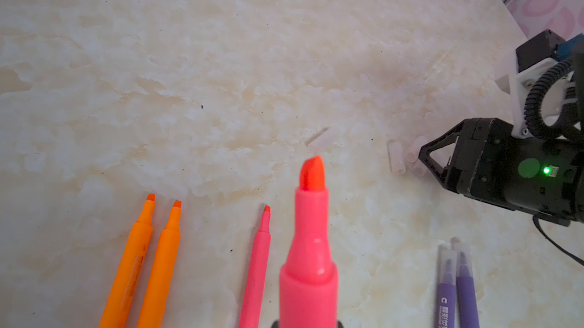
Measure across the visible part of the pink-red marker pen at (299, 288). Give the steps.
True span ≈ 1.4 cm
Opposite edges: (279, 288), (337, 289)
Apparent span = √((337 - 279)² + (289 - 288)²) = 58 px
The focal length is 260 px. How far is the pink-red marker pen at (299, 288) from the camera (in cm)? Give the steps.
Distance = focal length × true span / apparent span = 260 × 1.4 / 58 = 6.3 cm
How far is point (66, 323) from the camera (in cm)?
18.3
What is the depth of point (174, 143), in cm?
25.4
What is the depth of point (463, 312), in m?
0.271
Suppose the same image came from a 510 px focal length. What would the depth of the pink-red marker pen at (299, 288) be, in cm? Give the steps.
Distance = focal length × true span / apparent span = 510 × 1.4 / 58 = 12.3 cm
